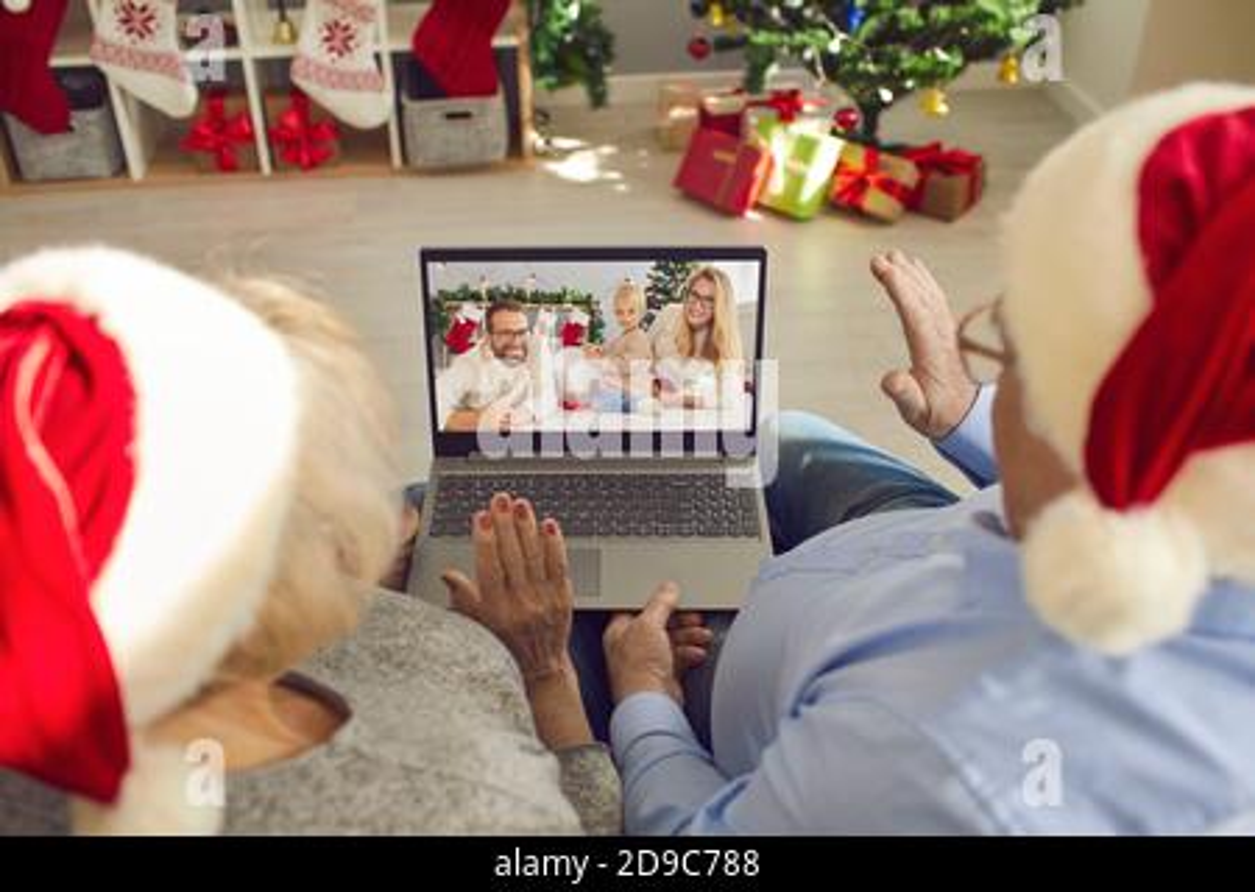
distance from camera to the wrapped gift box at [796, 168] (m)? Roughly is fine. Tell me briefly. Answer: 3.4 m.
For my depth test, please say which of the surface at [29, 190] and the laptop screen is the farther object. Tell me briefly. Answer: The surface at [29, 190] is farther.
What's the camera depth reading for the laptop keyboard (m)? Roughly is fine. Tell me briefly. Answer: 2.0 m from the camera.
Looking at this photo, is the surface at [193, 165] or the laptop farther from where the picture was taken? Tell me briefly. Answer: It's the surface at [193, 165].
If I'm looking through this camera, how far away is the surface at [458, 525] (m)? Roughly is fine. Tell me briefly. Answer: Close to 2.0 m.
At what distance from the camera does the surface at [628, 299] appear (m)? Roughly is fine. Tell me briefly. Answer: Looks like 2.0 m.
